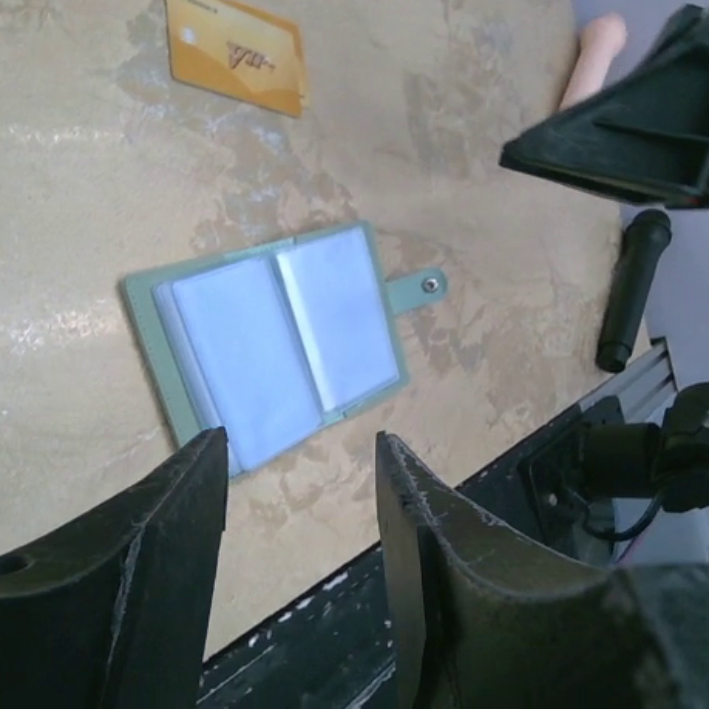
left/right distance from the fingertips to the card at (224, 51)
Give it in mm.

Left by 48 millimeters

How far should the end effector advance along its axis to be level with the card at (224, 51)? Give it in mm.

252 millimeters

